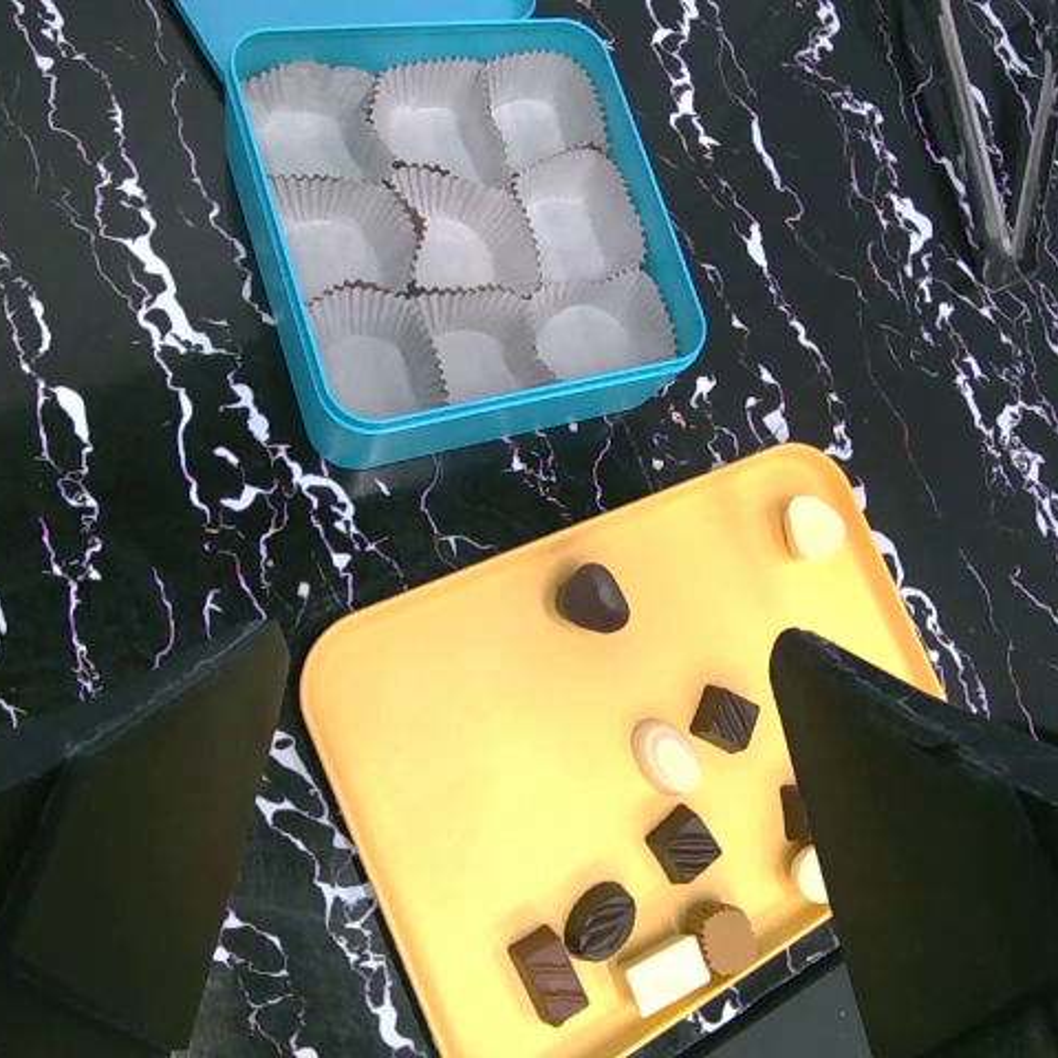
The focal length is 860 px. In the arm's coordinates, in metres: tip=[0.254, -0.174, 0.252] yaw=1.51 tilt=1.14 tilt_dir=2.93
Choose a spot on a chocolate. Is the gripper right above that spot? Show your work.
Chocolate: at (602, 920)
Where the gripper would land: (352, 711)
Error right in the image ≈ 0.111 m
Error up in the image ≈ -0.086 m
Image right, in the arm's axes = (cos(yaw), sin(yaw)) = (cos(1.51), sin(1.51)) = (0.061, 0.998)
Image up, in the arm's axes = (-sin(yaw), cos(yaw)) = (-0.998, 0.061)
Move = error right · image right + error up · image up = 0.111 · (0.061, 0.998) + (-0.086) · (-0.998, 0.061) = (0.093, 0.106) m
New position = tip + move = (0.254, -0.174) + (0.093, 0.106) = (0.347, -0.068) m
Length of the move = √(0.093² + 0.106²) = 0.141 m
Lined up (within 0.02 m)? 0.141 ≥ 0.02, so no
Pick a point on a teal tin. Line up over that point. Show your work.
Teal tin: at (250, 38)
Where the gripper would land: (352, 711)
Error right in the image ≈ -0.069 m
Error up in the image ≈ 0.273 m
Image right, in the arm's axes = (cos(yaw), sin(yaw)) = (cos(1.51), sin(1.51)) = (0.061, 0.998)
Image up, in the arm's axes = (-sin(yaw), cos(yaw)) = (-0.998, 0.061)
Move = error right · image right + error up · image up = -0.069 · (0.061, 0.998) + 0.273 · (-0.998, 0.061) = (-0.277, -0.052) m
New position = tip + move = (0.254, -0.174) + (-0.277, -0.052) = (-0.023, -0.226) m
Length of the move = √((-0.277)² + (-0.052)²) = 0.282 m
Lined up before moving (within 0.02 m)? 0.282 ≥ 0.02, so no
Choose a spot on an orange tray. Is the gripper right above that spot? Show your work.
Orange tray: at (470, 717)
Where the gripper would land: (352, 711)
Error right in the image ≈ 0.052 m
Error up in the image ≈ -0.001 m
Image right, in the arm's axes = (cos(yaw), sin(yaw)) = (cos(1.51), sin(1.51)) = (0.061, 0.998)
Image up, in the arm's axes = (-sin(yaw), cos(yaw)) = (-0.998, 0.061)
Move = error right · image right + error up · image up = 0.052 · (0.061, 0.998) + (-0.001) · (-0.998, 0.061) = (0.004, 0.052) m
New position = tip + move = (0.254, -0.174) + (0.004, 0.052) = (0.258, -0.122) m
Length of the move = √(0.004² + 0.052²) = 0.052 m
Lined up (within 0.02 m)? 0.052 ≥ 0.02, so no
